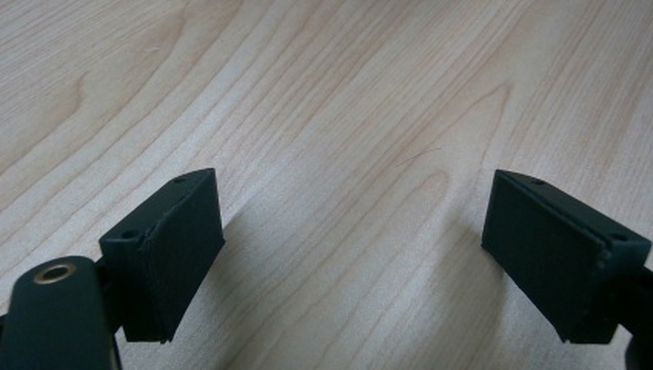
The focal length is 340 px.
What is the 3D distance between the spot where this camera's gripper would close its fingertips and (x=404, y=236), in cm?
2.0

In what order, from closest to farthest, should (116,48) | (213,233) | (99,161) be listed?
(213,233)
(99,161)
(116,48)

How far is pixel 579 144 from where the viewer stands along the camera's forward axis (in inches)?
4.65

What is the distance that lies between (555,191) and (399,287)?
1.84 inches

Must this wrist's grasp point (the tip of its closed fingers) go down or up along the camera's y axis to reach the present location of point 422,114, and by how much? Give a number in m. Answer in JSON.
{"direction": "up", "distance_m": 0.033}

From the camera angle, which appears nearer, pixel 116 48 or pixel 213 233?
pixel 213 233

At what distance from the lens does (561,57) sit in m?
0.136

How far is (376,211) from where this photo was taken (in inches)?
4.21

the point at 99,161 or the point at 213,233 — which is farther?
the point at 99,161

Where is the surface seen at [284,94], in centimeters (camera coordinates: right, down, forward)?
(-1.6, -3.4, 12.7)

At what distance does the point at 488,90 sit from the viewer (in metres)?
0.129

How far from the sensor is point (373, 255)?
101mm

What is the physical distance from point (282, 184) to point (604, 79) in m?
0.133

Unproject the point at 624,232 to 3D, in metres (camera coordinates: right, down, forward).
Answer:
(0.054, 0.008, 0.060)

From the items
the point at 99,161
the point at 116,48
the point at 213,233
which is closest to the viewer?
the point at 213,233

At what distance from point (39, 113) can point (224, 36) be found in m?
0.075

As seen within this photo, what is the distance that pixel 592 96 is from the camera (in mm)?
127

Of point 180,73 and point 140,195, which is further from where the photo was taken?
point 180,73

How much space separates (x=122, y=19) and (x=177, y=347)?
0.138 metres

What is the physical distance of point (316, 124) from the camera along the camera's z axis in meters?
0.122

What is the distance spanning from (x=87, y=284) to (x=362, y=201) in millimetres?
75

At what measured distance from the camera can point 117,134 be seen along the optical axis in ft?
0.392

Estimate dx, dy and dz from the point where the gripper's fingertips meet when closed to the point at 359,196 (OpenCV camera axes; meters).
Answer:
(0.001, -0.004, -0.004)

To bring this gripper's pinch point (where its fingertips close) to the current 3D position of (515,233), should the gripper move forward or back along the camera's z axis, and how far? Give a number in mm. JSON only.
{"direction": "back", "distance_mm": 34}

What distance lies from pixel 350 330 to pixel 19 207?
0.367 feet

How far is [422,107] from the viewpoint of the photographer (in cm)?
12.5

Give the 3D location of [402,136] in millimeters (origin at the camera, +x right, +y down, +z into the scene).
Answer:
(27, -17, 119)
